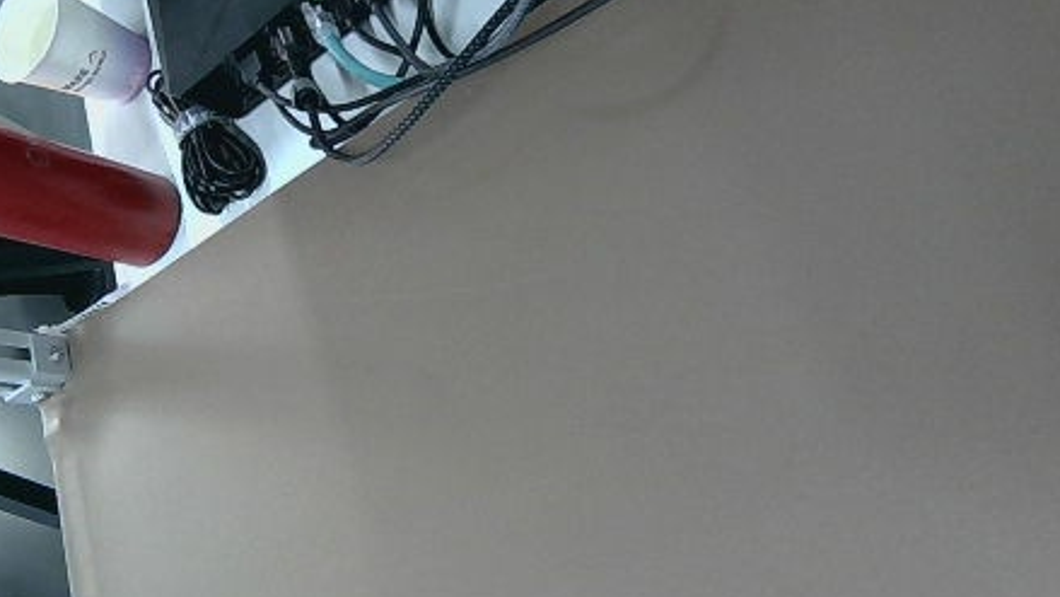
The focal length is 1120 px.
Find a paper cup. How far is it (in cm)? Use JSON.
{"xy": [54, 44], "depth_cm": 75.4}
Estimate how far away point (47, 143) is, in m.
0.712
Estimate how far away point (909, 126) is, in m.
0.417
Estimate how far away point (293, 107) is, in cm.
64.1
